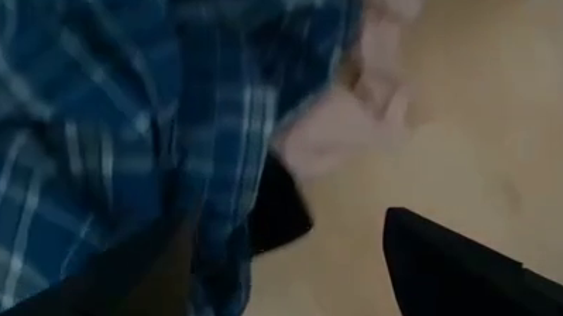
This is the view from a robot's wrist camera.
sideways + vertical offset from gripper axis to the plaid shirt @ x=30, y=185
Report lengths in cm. 10.4cm to the left, 3.0cm down
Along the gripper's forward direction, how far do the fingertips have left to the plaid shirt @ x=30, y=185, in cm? 8.4cm
